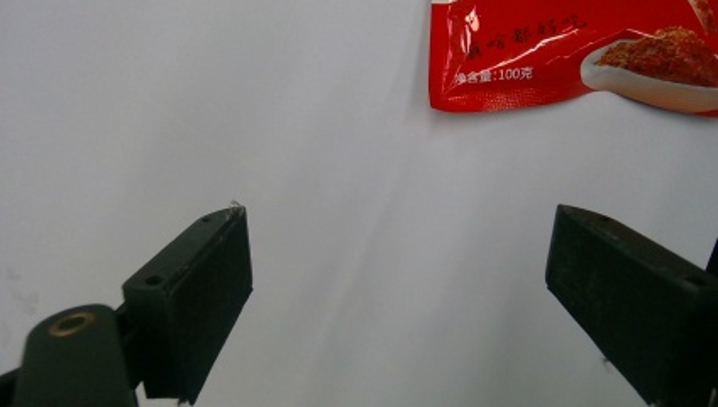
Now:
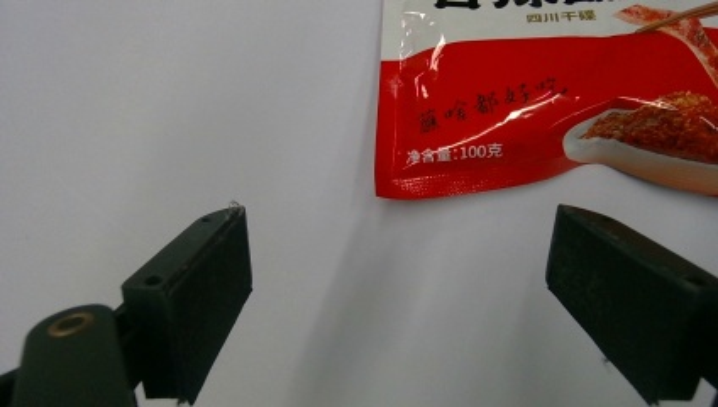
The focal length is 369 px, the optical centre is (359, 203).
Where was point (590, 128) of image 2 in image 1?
[602, 55]
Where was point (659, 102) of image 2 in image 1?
[657, 34]
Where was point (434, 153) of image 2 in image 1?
[477, 75]
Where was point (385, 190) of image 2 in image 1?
[437, 103]
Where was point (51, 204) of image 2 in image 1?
[141, 120]
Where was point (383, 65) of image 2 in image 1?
[434, 7]
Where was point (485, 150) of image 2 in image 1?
[518, 72]
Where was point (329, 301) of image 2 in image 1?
[386, 196]
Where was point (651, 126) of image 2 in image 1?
[649, 54]
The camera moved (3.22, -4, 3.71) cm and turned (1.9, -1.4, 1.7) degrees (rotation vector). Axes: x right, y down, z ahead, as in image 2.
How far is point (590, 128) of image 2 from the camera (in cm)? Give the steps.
Same point in image 1: (602, 55)
Lens distortion: small
Corrected for the turn = (602, 55) rotated by (-1.9, 1.4, -1.7) degrees = (607, 59)
Parallax in y = 59 − 128 = -69 px
Pixels from centre = 59 − 203 = -144 px
Depth = (focal length × move down − pixels from centre × move ahead) ÷ parallax = (369 × (-4) − (-144) × 3.71) ÷ (-69) = (-1476 − (-534.24)) ÷ (-69) = -941.76 ÷ (-69) = 13.6 cm
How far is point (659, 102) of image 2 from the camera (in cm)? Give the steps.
Same point in image 1: (657, 34)
Lens distortion: small
Corrected for the turn = (657, 34) rotated by (-1.9, 1.4, -1.7) degrees = (662, 37)
Parallax in y = 37 − 102 = -65 px
Pixels from centre = 37 − 203 = -166 px
Depth = (focal length × move down − pixels from centre × move ahead) ÷ parallax = (369 × (-4) − (-166) × 3.71) ÷ (-65) = (-1476 − (-615.86)) ÷ (-65) = -860.14 ÷ (-65) = 13.2 cm
